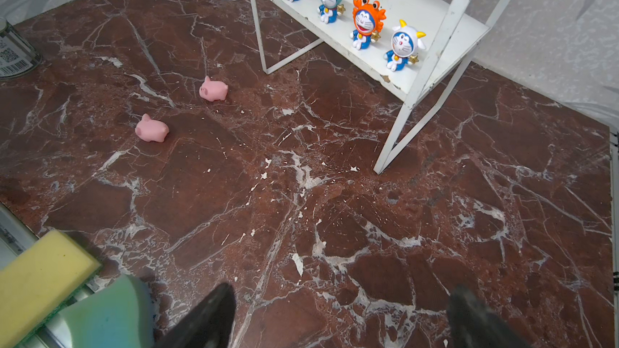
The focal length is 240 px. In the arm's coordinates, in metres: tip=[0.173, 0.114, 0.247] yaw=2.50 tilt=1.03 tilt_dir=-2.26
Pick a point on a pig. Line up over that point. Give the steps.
Pig: pixel (150, 129)
Spot straight below the gripper: (318, 310)
Error right in the picture ≈ -0.264 m
Error up in the picture ≈ 0.222 m
Picture right, in the arm's axes = (cos(yaw), sin(yaw)) = (cos(2.50), sin(2.50)) = (-0.801, 0.598)
Picture up, in the arm's axes = (-sin(yaw), cos(yaw)) = (-0.598, -0.801)
Move = error right · picture right + error up · picture up = -0.264 · (-0.801, 0.598) + 0.222 · (-0.598, -0.801) = (0.079, -0.336) m
Target = tip + move = (0.173, 0.114) + (0.079, -0.336) = (0.252, -0.222) m
Length of the move = √(0.079² + (-0.336)²) = 0.345 m
Lined up already (within 0.02 m)? 0.345 ≥ 0.02, so no
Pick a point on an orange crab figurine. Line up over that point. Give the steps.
Orange crab figurine: pixel (367, 13)
Spot straight below the gripper: (318, 310)
Error right in the picture ≈ 0.037 m
Error up in the picture ≈ 0.253 m
Picture right, in the arm's axes = (cos(yaw), sin(yaw)) = (cos(2.50), sin(2.50)) = (-0.801, 0.598)
Picture up, in the arm's axes = (-sin(yaw), cos(yaw)) = (-0.598, -0.801)
Move = error right · picture right + error up · picture up = 0.037 · (-0.801, 0.598) + 0.253 · (-0.598, -0.801) = (-0.181, -0.181) m
Target = tip + move = (0.173, 0.114) + (-0.181, -0.181) = (-0.008, -0.067) m
Length of the move = √((-0.181)² + (-0.181)²) = 0.256 m
Lined up already (within 0.02 m)? 0.256 ≥ 0.02, so no
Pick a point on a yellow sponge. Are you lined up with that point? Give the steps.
Yellow sponge: pixel (49, 271)
Spot straight below the gripper: (318, 310)
Error right in the picture ≈ -0.302 m
Error up in the picture ≈ 0.035 m
Picture right, in the arm's axes = (cos(yaw), sin(yaw)) = (cos(2.50), sin(2.50)) = (-0.801, 0.598)
Picture up, in the arm's axes = (-sin(yaw), cos(yaw)) = (-0.598, -0.801)
Move = error right · picture right + error up · picture up = -0.302 · (-0.801, 0.598) + 0.035 · (-0.598, -0.801) = (0.221, -0.209) m
Target = tip + move = (0.173, 0.114) + (0.221, -0.209) = (0.394, -0.095) m
Length of the move = √(0.221² + (-0.209)²) = 0.304 m
Lined up (within 0.02 m)? 0.304 ≥ 0.02, so no
